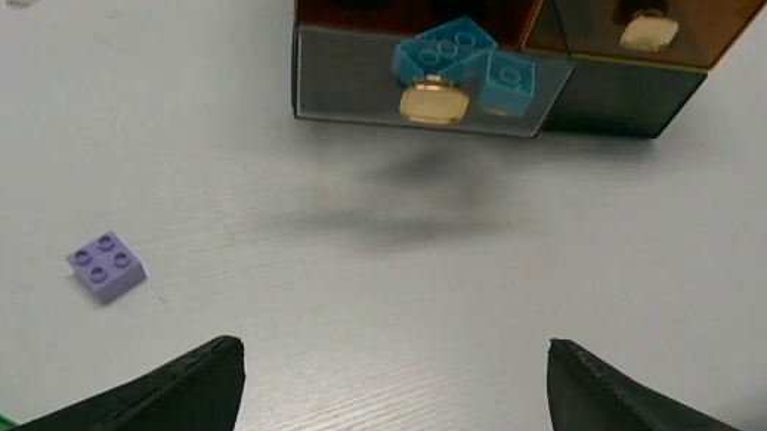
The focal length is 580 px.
Trimming the picture strip by strip from its bottom, does the small teal brick seen at column 507, row 92 survive longer than the lego seen at column 104, row 264?

yes

Suppose someone rolled the small teal brick seen at column 507, row 92 directly at the lego seen at column 104, row 264. Would it head toward the right or left of the photo?

left

Which has fewer pixel columns between it and the image's left edge: the lego seen at column 104, row 264 or the small teal brick seen at column 507, row 92?

the lego

